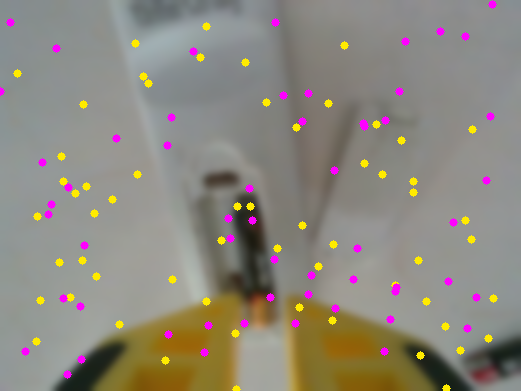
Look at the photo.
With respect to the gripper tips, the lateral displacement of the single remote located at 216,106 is 1.4 centimetres left.
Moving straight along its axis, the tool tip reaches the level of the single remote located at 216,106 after 2.9 centimetres.
